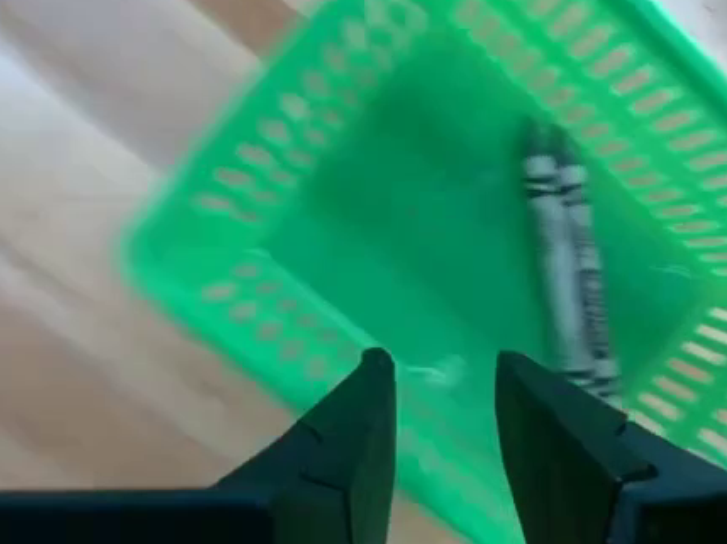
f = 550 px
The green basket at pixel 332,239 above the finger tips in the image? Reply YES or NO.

YES

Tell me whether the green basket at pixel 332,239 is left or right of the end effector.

Left

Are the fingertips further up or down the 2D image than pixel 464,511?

Up

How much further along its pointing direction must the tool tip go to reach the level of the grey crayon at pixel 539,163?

7.2 centimeters

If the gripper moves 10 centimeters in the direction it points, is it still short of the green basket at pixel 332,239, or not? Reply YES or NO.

NO

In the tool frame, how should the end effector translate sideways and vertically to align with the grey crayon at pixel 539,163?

3.1 centimeters right, then 3.0 centimeters up

